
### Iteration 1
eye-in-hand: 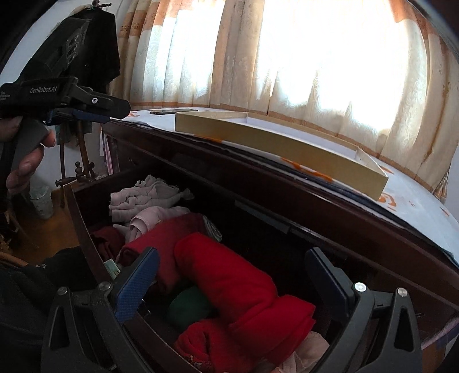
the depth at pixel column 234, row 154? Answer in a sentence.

Pixel column 234, row 154 appears at a camera distance of 19.3 centimeters.

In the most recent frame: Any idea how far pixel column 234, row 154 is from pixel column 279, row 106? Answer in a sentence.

Pixel column 234, row 154 and pixel column 279, row 106 are 58.7 centimeters apart.

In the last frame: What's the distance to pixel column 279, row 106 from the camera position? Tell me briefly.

The depth of pixel column 279, row 106 is 63.8 centimeters.


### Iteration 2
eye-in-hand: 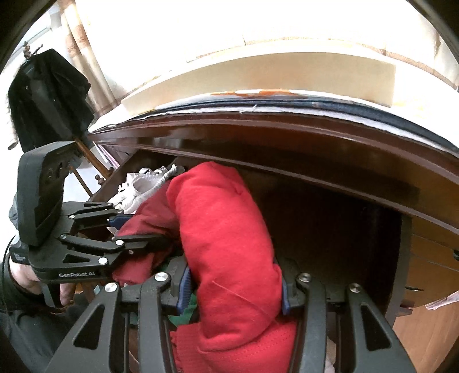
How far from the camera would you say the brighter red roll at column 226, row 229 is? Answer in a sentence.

In this image, the depth of the brighter red roll at column 226, row 229 is roughly 8.5 centimeters.

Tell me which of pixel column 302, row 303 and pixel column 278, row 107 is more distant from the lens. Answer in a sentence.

Comparing pixel column 302, row 303 with pixel column 278, row 107, the object at greater depth is pixel column 278, row 107.

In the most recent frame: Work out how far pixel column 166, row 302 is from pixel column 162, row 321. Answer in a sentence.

The segment joining pixel column 166, row 302 and pixel column 162, row 321 has a length of 1.2 centimeters.

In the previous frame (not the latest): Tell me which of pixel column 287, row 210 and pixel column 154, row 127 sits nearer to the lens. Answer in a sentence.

Comparing pixel column 287, row 210 with pixel column 154, row 127, the nearer to the camera is pixel column 287, row 210.

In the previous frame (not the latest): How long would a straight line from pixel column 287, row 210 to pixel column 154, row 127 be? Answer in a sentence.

A straight line from pixel column 287, row 210 to pixel column 154, row 127 would be 25.0 centimeters long.

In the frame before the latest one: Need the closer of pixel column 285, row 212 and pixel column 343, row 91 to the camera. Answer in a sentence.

Of pixel column 343, row 91 and pixel column 285, row 212, the one nearer the lens is pixel column 285, row 212.

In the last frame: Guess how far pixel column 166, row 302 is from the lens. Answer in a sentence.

Measured from the camera, pixel column 166, row 302 is 6.3 centimeters away.

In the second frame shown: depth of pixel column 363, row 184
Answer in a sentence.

The photo places pixel column 363, row 184 at a depth of 7.7 centimeters.

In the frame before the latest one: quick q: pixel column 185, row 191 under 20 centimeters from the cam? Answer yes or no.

No.

